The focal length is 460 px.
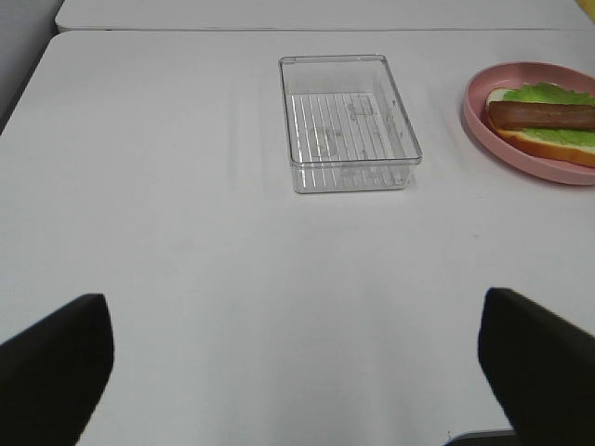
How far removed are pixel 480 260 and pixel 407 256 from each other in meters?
0.068

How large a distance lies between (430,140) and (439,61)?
0.171 m

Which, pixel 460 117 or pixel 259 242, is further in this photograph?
pixel 460 117

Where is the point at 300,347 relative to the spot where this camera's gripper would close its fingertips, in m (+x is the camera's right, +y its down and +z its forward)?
(0.004, 0.085, 0.250)

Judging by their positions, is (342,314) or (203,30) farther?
(203,30)

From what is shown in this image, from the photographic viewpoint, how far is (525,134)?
511mm

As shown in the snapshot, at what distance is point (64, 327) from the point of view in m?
0.098

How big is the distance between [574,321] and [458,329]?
0.101m

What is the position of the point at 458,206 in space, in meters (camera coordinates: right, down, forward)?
(0.169, 0.004, 0.476)

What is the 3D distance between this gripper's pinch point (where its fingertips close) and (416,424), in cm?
26.7

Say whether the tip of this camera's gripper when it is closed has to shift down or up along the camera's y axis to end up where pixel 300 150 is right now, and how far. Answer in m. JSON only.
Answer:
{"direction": "up", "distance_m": 0.091}

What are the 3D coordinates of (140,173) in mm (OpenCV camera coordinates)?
(-165, -32, 492)

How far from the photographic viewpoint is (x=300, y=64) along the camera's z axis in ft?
1.862

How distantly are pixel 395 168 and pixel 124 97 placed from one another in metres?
0.348

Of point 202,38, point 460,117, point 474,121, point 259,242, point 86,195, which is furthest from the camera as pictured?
point 202,38

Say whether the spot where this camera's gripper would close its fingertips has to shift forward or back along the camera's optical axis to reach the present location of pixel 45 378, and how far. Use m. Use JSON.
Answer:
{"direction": "back", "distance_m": 0.030}

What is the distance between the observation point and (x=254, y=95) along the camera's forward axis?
0.588 m

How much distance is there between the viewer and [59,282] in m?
0.404

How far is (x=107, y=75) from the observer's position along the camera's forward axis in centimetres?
60.5

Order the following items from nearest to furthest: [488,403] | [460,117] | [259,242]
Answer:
1. [488,403]
2. [259,242]
3. [460,117]

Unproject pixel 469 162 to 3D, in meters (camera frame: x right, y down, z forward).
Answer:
(0.195, -0.046, 0.519)

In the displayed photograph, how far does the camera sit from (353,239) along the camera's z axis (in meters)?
0.444

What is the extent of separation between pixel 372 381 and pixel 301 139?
11.22 inches

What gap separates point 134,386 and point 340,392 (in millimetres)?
155

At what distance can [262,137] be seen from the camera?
53.6 cm

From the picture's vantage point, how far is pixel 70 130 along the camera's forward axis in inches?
20.96

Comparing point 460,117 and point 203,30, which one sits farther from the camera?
point 203,30
